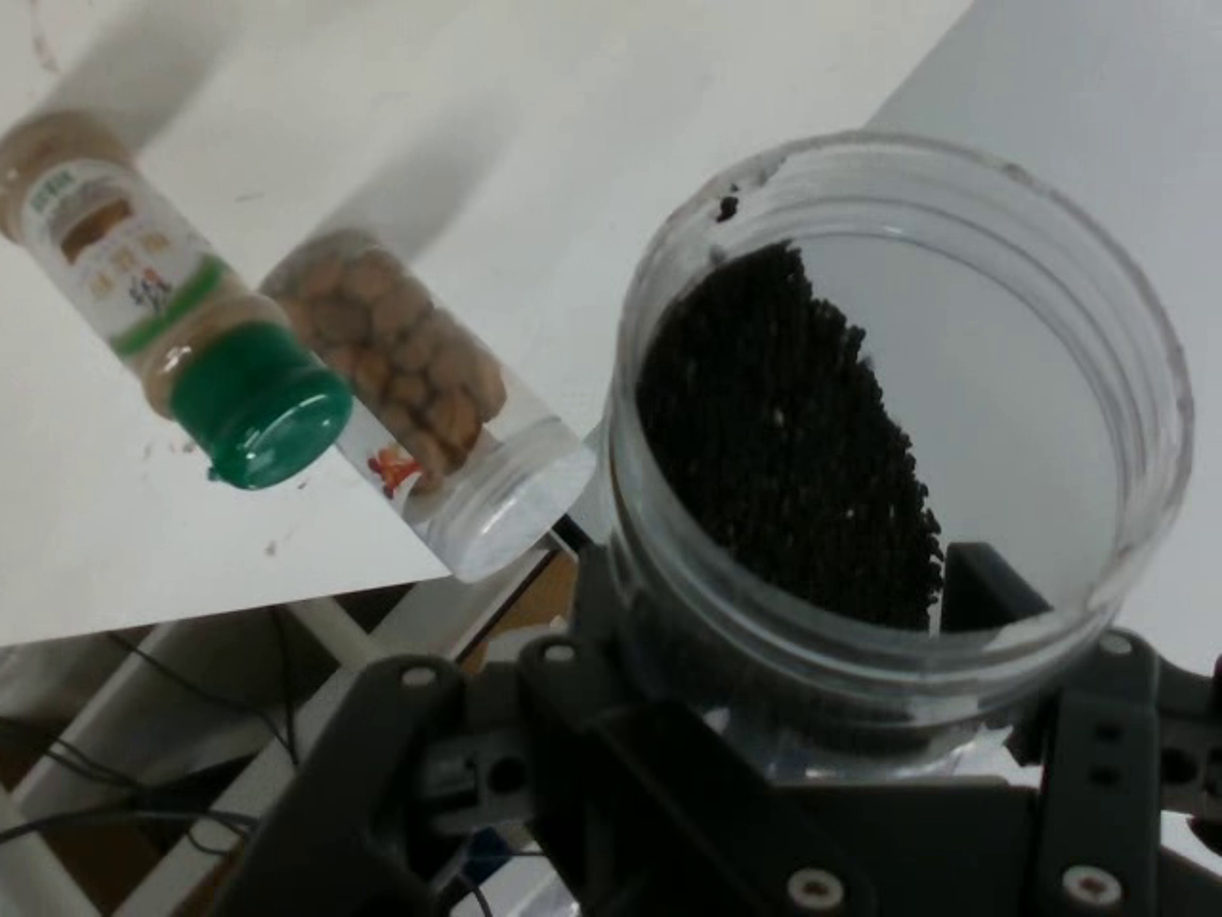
Question: Looking at the green cap at x=256, y=400, how wide is it?
Answer: About 1.5 inches

Question: In this image, is the jar at x=468, y=457 narrower than 5 inches?
Answer: Yes

Question: In this picture, how far from the camera is the spice bottle at x=214, y=354?
Answer: About 10.4 inches

Question: Which is closer to where the photo was taken from, the green cap at x=256, y=400 or the jar at x=468, y=457?
Answer: The green cap

Question: Let me check the distance from the green cap at x=256, y=400 to the jar at x=468, y=457.
Answer: About 4.8 inches

